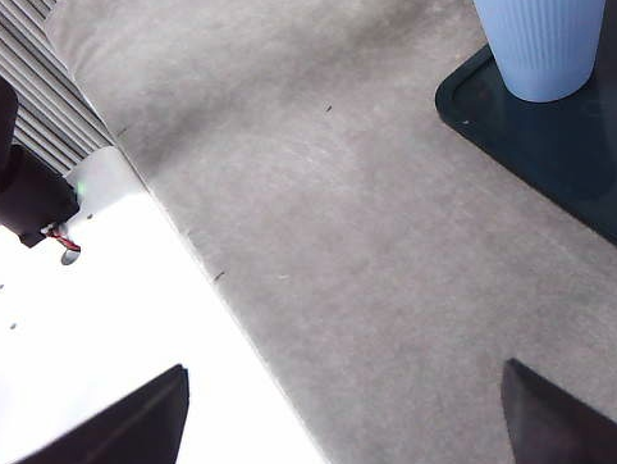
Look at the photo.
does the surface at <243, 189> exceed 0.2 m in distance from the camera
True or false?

True

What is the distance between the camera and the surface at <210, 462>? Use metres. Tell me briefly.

Somewhere near 0.337 m.

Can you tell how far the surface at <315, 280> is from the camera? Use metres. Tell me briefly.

The depth is 0.373 m.

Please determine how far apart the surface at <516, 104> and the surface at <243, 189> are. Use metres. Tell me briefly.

About 0.206 m, straight-line.

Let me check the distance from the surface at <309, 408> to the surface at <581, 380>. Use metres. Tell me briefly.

My estimate is 0.146 m.

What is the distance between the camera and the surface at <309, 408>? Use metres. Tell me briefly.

Its depth is about 0.328 m.

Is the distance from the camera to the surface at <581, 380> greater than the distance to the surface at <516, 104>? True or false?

False

